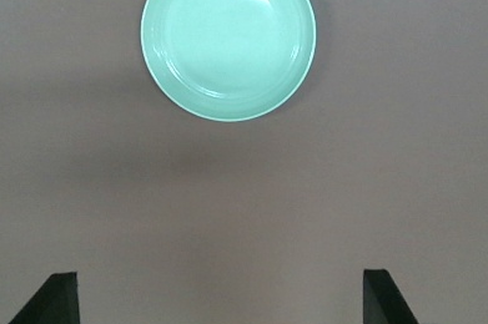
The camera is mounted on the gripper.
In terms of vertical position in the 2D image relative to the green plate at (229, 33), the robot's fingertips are further down.
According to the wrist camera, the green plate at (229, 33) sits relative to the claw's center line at 0.096 m up.
